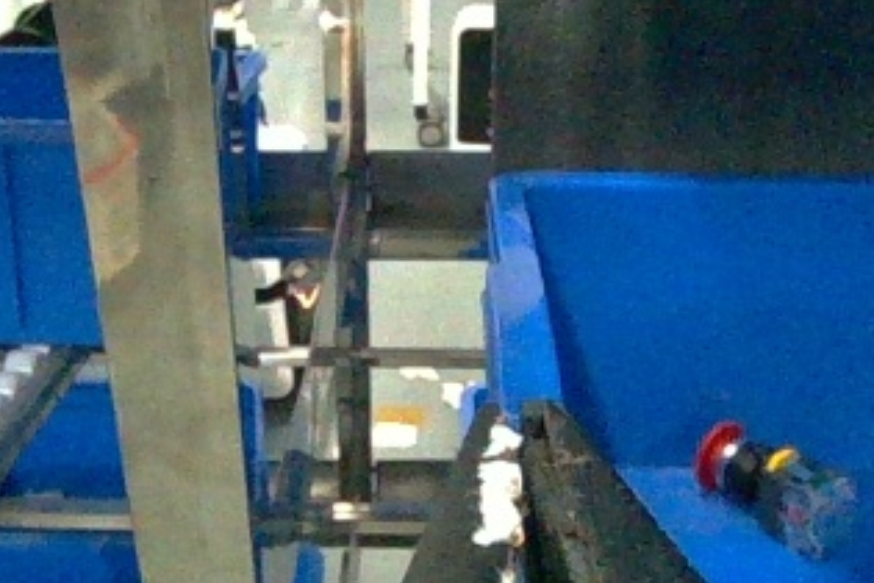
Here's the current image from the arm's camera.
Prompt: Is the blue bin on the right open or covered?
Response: The blue bin on the right is open at the top.

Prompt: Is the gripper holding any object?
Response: No, the gripper does not appear to be holding any object.

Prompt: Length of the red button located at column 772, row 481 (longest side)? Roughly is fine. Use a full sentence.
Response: The longest side of the red button located at column 772, row 481 is approximately 7 cm.

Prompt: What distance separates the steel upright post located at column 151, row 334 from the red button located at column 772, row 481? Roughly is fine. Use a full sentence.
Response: The Euclidean distance from the steel upright post located at column 151, row 334 to the red button located at column 772, row 481 measures 35 cm.

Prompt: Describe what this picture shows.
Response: Dark gripper fingers are near the edge of a blue bin containing a part with a red round head, with metal posts, rails and more blue bins to the left.

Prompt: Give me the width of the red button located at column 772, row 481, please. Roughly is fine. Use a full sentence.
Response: From the image, the width of the red button located at column 772, row 481 is estimated at 4 cm.

